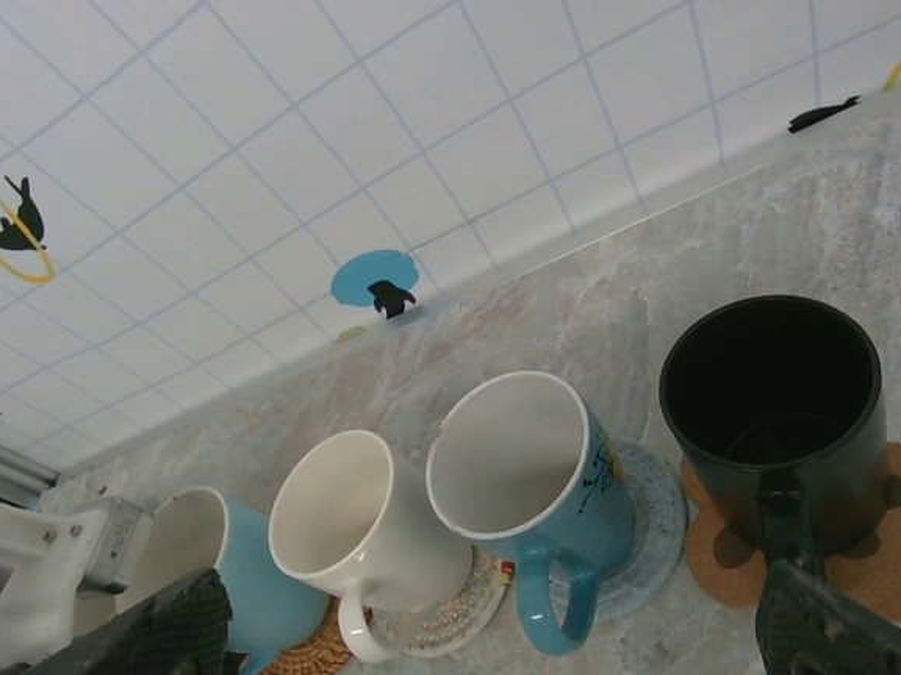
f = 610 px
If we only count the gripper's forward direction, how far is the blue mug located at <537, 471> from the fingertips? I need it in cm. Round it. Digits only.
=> 21
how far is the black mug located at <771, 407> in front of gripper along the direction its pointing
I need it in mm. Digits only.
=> 203
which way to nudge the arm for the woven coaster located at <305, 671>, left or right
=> left
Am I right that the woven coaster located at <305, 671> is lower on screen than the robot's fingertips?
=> Yes
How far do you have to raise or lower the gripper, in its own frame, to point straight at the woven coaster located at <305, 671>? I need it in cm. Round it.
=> 27 down
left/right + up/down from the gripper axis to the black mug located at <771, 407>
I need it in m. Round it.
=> 0.14 to the right / 0.08 down
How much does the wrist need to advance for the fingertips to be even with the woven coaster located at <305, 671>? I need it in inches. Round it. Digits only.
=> 8
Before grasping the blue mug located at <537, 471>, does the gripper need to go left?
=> No
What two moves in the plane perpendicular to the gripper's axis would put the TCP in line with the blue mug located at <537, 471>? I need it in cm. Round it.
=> 3 to the right / 12 down
